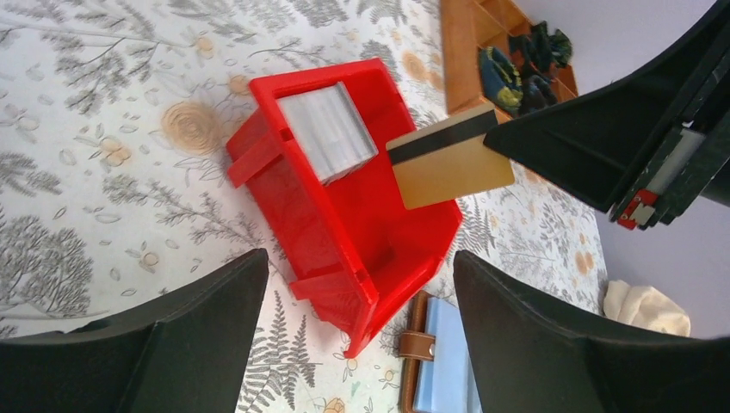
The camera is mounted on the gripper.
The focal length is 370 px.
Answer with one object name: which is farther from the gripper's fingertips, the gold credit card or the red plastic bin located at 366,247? red plastic bin
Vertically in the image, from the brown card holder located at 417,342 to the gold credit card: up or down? up
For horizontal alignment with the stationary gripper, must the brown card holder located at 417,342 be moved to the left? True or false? True.
